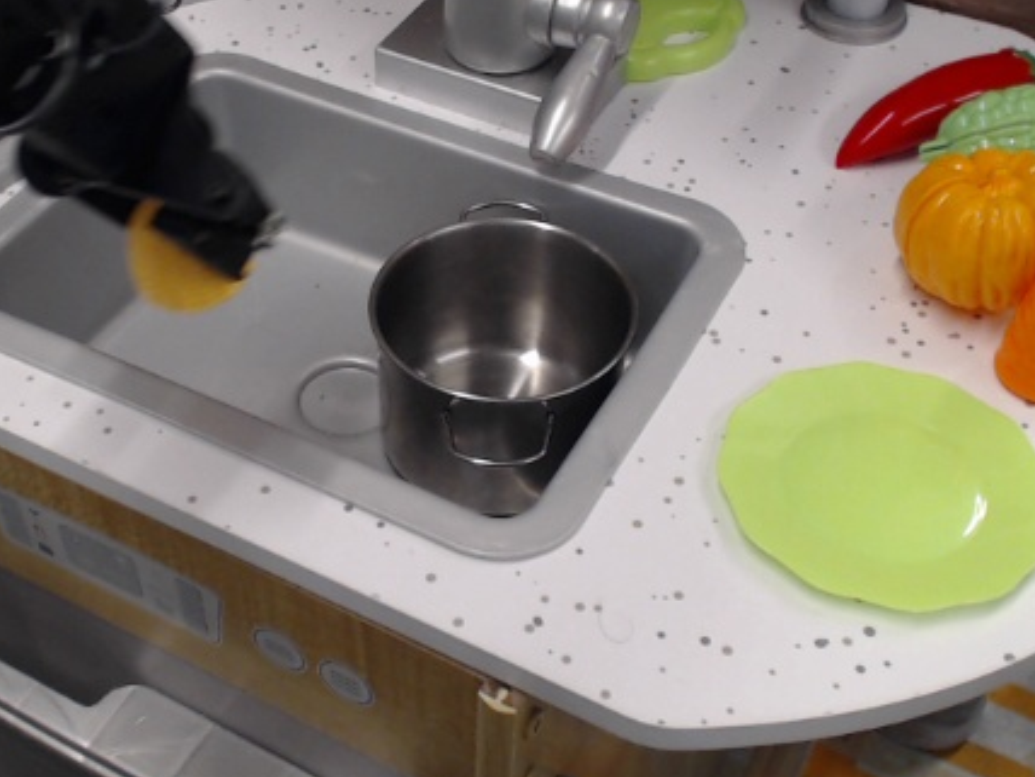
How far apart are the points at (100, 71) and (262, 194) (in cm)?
6.9
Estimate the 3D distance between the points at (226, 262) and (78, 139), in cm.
6.4
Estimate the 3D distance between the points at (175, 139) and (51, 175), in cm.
5.3
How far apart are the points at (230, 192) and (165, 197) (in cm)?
1.9
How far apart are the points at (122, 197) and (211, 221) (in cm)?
5.9
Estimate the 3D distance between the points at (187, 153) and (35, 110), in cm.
4.8
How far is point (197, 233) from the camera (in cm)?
40.8
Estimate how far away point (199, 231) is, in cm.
40.9
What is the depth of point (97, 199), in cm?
44.9
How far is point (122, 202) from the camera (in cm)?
45.9
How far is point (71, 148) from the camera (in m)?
0.38
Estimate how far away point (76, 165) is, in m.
0.39
